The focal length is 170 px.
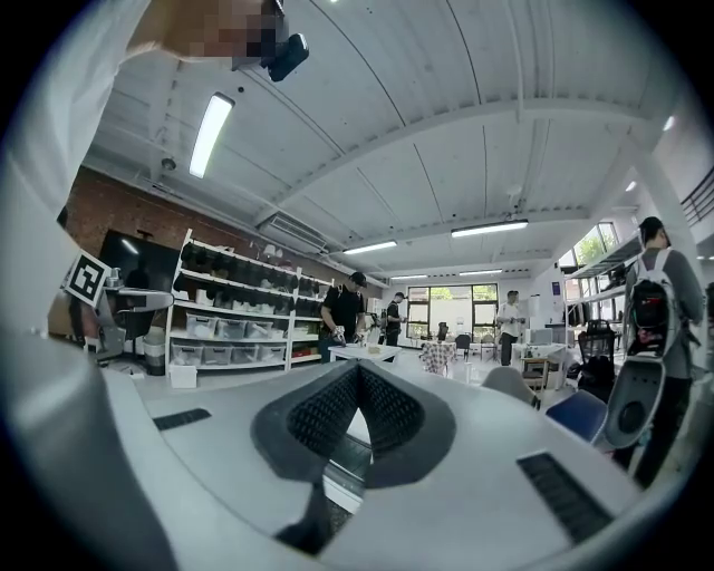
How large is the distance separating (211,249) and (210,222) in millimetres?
997

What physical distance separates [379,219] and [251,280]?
261.9 centimetres

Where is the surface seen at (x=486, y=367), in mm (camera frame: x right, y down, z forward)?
(3636, 2582, 3843)

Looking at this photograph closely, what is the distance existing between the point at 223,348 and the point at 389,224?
3.692 meters

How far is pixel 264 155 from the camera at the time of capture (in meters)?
1.750

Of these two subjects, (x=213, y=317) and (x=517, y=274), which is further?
(x=517, y=274)

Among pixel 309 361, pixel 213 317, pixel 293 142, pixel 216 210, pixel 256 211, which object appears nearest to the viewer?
pixel 293 142

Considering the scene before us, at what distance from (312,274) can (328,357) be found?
115.10 inches

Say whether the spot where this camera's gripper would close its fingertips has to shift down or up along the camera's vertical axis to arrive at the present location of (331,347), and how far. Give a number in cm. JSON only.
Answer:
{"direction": "down", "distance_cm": 78.9}

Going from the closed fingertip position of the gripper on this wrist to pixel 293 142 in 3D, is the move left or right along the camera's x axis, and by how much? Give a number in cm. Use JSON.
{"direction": "left", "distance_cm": 77.4}

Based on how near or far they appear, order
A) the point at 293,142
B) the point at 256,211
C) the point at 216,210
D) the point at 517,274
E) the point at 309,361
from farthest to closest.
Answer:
the point at 517,274, the point at 309,361, the point at 256,211, the point at 216,210, the point at 293,142

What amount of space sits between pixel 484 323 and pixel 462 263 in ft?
9.370

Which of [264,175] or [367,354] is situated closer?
[367,354]

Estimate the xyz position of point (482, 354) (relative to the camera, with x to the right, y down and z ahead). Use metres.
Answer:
(4.439, 2.780, 5.049)

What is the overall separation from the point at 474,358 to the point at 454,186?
5.573 m

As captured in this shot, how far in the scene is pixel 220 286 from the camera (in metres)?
2.226

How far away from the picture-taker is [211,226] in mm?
2542

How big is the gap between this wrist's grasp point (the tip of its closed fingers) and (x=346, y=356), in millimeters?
1834

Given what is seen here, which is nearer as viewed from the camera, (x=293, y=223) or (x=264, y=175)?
(x=264, y=175)

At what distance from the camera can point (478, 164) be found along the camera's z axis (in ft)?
5.199

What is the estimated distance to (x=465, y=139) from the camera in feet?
4.345

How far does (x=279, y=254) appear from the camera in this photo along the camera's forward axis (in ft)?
10.165

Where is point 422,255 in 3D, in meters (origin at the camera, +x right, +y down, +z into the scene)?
(1.774, -0.632, 4.665)

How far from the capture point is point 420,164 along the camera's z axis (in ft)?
5.909

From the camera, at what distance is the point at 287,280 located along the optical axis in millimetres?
3201

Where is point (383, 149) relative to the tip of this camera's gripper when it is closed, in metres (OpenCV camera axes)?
(0.240, -1.369, 1.377)

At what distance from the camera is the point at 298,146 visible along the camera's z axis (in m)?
1.658
